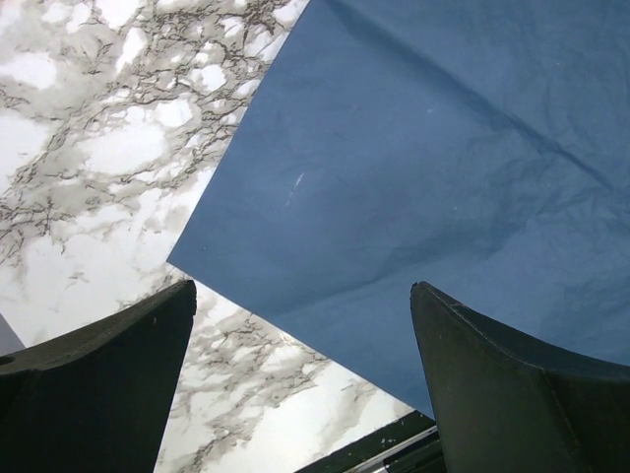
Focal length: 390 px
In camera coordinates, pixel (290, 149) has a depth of 33.5 cm.
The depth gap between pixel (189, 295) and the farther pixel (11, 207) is 20.4 cm.
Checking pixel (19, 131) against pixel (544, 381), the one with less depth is pixel (544, 381).
